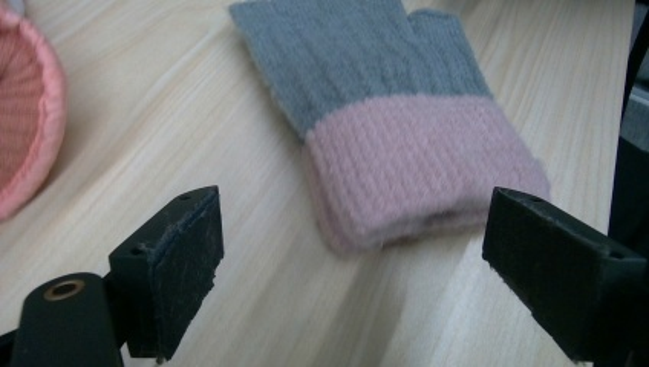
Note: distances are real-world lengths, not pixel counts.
| Euclidean the point at <124, 324>–the point at <89, 167> | 11.3 cm |
| depth reading for the point at <158, 170> | 15.0 cm |
| the point at <501, 16>/the point at <559, 172> closer to camera | The point at <559, 172> |
